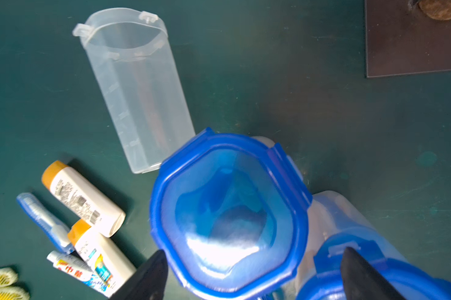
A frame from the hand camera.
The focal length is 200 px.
[request] how far is the cap at [57, 165] away from the gripper tips
A rough figure will do. Tell me briefly.
[reply] Around 31cm, I'd say.
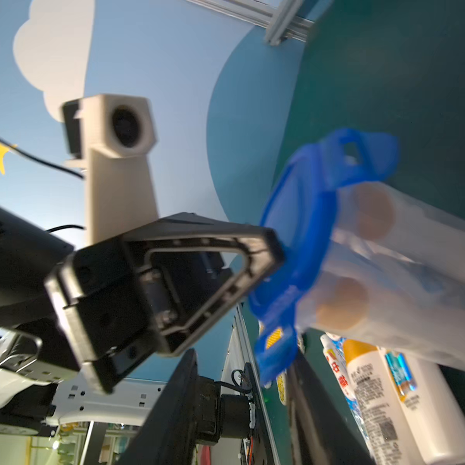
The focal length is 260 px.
[request] how far is the white bottle at [389, 433] away from the gripper tips
A rough figure will do. Tell me briefly.
[reply] Around 17cm, I'd say.
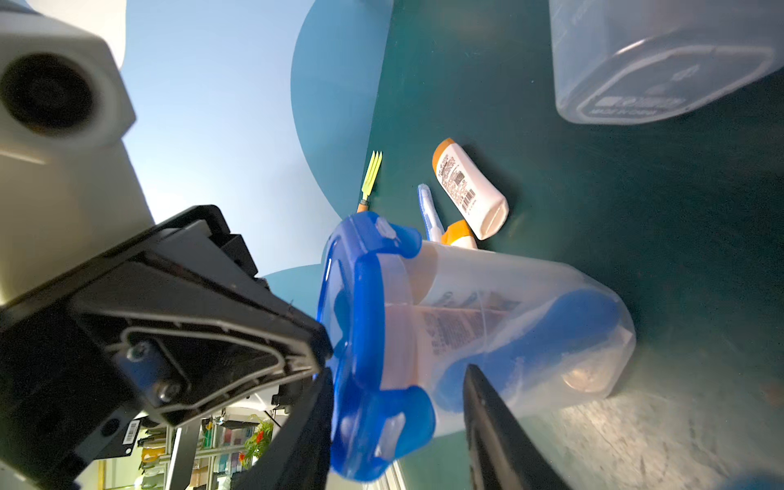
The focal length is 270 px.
[request] how far is the toothbrush at [434, 228] away from the gripper tips
A rough figure will do. Tell me briefly.
[reply] Around 22cm, I'd say.
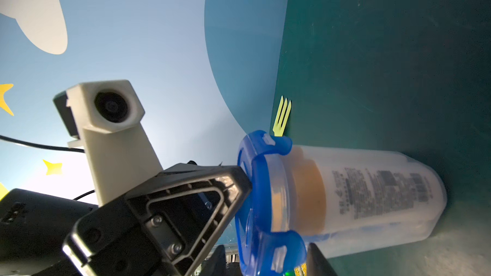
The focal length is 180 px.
[request] how far is the small green hand fork away from the gripper tips
A rough figure will do. Tell me briefly.
[reply] Around 38cm, I'd say.
